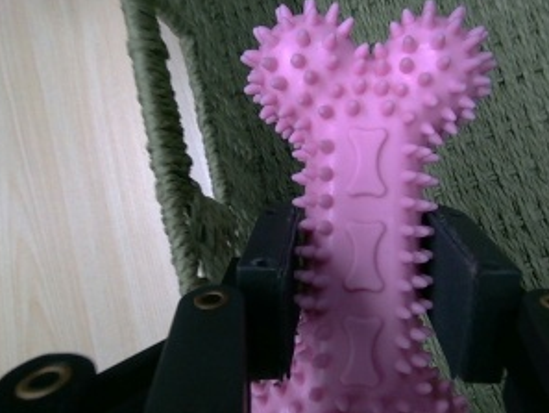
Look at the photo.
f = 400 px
Measured from the camera, the farther of the spot at pixel [65, 67] and the spot at pixel [268, 406] is the spot at pixel [65, 67].
Looking at the spot at pixel [392, 62] and the spot at pixel [217, 180], what sits nearer the lens is the spot at pixel [392, 62].
The spot at pixel [374, 341] has a depth from the camera of 7.1 cm.
The real-world distance between the spot at pixel [268, 406] and the spot at pixel [298, 28] is approximately 7.3 cm.
Between the spot at pixel [43, 47] and the spot at pixel [298, 28], the more distant from the lens is the spot at pixel [43, 47].
The Euclidean distance from the spot at pixel [217, 180] to the spot at pixel [392, 62] measures 10.8 cm.
